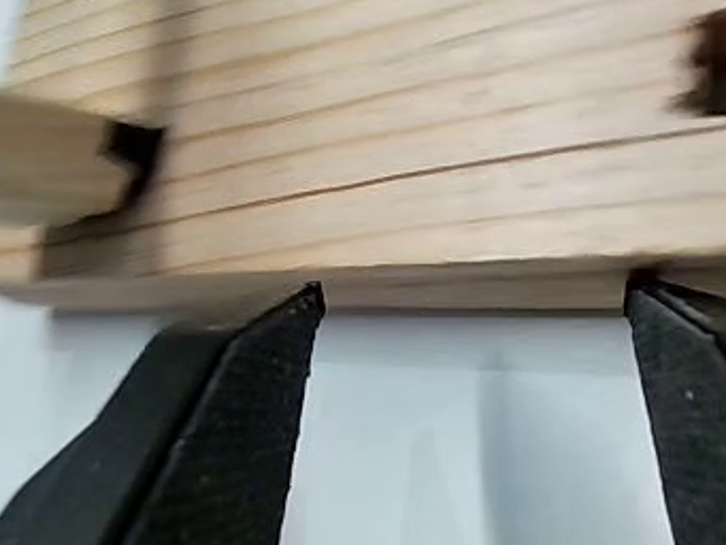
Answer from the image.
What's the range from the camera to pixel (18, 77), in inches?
7.5
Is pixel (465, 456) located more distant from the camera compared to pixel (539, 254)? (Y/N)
Y
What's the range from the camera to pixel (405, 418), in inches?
4.9
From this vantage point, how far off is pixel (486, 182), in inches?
4.0
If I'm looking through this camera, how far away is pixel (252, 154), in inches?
5.2
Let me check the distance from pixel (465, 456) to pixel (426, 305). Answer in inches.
1.1
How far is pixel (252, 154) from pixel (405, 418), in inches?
2.4
